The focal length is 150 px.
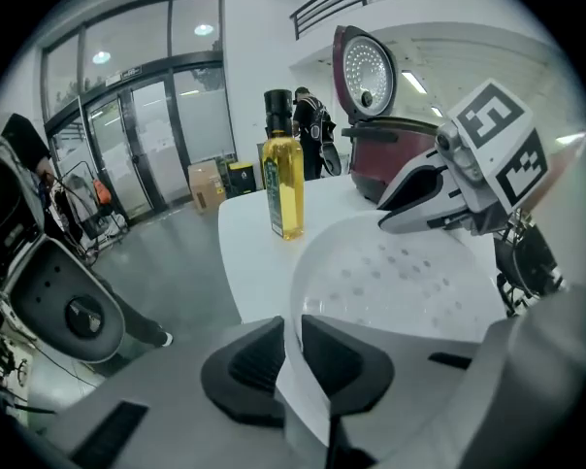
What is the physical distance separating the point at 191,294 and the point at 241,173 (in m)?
2.006

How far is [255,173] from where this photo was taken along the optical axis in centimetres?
257.6

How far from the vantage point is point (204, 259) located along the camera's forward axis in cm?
134.6

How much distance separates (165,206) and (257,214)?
10.179 feet

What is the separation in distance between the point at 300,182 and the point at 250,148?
288.8 cm

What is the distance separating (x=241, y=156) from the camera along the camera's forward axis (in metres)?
2.551

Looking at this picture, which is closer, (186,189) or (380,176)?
(380,176)

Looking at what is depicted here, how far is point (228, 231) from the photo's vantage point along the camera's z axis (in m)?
0.284

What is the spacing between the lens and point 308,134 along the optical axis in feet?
5.630

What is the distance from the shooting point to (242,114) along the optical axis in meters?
2.117

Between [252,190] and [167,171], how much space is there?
165.3 centimetres

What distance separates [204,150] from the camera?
2.253m

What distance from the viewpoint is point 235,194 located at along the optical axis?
97.61 inches

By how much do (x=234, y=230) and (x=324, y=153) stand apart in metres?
2.015

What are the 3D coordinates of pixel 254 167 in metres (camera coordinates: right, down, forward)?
(-0.701, -1.244, 2.536)

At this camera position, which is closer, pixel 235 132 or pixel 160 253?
pixel 160 253

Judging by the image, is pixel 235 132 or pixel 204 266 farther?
pixel 235 132

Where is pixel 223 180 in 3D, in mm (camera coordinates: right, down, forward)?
(-1271, -1014, 2470)

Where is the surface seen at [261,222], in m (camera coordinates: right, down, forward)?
(-0.065, -0.024, 0.297)

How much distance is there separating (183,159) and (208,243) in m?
1.867

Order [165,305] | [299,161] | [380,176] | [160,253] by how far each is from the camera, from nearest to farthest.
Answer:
1. [299,161]
2. [380,176]
3. [165,305]
4. [160,253]

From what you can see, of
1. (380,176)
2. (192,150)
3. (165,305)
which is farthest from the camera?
(192,150)

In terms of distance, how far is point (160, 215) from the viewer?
217.4 cm
